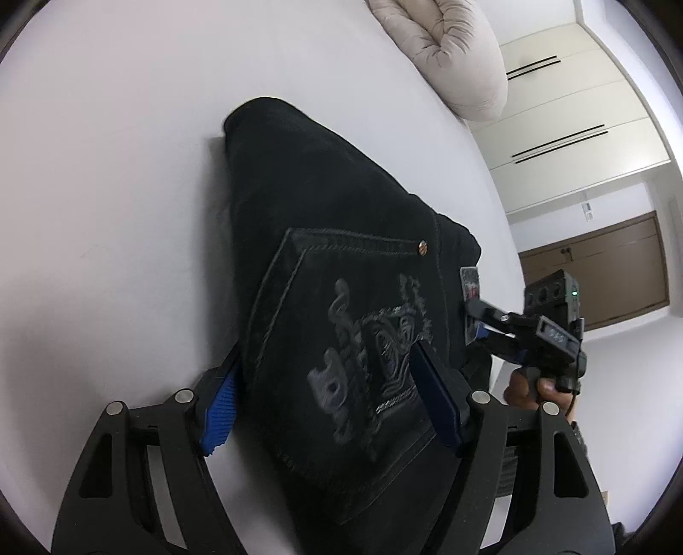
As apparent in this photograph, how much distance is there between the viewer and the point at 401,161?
0.307 m

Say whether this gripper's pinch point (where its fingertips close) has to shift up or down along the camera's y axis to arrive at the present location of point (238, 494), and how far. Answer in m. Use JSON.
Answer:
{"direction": "down", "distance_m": 0.077}

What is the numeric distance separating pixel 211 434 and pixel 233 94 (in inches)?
8.07

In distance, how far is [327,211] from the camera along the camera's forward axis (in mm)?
120

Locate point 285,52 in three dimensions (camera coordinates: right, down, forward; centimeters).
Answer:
(-4.9, -23.7, 20.1)

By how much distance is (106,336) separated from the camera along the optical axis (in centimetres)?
8.2

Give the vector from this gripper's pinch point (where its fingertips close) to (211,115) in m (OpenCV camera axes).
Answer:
(-0.078, -0.141, 0.005)

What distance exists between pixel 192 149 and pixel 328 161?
80 millimetres

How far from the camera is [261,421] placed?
0.094 meters

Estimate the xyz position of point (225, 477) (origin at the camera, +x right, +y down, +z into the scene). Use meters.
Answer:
(-0.053, 0.098, 0.097)

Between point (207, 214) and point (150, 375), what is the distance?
0.086 m

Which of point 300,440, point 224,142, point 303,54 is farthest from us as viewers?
point 303,54

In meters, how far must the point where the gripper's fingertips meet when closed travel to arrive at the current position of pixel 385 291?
0.040

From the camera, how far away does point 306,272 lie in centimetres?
10.4

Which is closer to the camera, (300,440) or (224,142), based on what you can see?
(300,440)

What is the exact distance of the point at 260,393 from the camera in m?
0.093

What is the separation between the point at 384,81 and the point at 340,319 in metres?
0.445

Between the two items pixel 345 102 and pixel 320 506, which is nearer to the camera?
pixel 320 506

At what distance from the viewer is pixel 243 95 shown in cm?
15.6

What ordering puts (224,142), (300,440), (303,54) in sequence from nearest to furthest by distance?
(300,440) < (224,142) < (303,54)

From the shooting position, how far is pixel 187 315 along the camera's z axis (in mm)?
112

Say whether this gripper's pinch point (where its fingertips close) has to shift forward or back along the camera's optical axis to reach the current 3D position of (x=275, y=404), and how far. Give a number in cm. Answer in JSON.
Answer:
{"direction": "back", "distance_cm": 3.9}

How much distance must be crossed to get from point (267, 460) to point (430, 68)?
98.2 cm

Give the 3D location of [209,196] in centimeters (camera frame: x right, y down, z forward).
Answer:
(-6.7, -4.6, 13.0)

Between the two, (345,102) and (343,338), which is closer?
(343,338)

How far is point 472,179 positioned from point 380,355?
66.6 cm

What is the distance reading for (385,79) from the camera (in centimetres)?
37.1
